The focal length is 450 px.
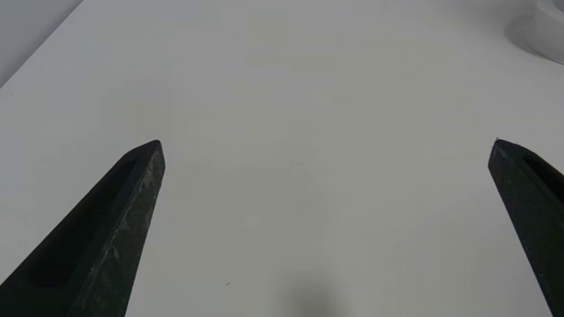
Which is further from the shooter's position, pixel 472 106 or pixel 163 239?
pixel 472 106

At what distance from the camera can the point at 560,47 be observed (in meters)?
0.379

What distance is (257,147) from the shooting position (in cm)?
30.3

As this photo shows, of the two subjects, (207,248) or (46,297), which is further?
(207,248)

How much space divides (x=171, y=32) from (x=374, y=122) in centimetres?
23.8

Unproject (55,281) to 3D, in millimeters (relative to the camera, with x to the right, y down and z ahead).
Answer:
(-38, 21, 76)

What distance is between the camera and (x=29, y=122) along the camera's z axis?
338 millimetres

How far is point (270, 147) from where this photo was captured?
302mm

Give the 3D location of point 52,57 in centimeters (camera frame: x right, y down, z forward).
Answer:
(-21.3, -9.4, 41.7)

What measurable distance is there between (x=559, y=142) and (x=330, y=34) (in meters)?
0.222

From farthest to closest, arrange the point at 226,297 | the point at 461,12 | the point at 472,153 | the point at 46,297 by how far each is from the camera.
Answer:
1. the point at 461,12
2. the point at 472,153
3. the point at 226,297
4. the point at 46,297

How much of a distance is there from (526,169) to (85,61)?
0.397 m

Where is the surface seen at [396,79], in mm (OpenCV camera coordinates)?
(94, -65, 365)

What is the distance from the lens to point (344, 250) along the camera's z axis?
0.235m

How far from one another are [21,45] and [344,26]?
305 mm

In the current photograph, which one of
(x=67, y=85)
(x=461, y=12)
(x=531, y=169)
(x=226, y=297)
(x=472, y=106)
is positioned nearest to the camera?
(x=531, y=169)

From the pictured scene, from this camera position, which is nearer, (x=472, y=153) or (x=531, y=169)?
(x=531, y=169)

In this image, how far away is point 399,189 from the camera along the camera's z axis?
26.7 cm

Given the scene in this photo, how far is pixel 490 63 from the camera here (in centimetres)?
38.0

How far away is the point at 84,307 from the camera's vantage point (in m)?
0.073

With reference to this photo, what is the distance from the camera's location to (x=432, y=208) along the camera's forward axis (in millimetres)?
254

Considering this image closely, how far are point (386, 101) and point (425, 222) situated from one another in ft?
0.401

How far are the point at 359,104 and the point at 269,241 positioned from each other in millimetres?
146
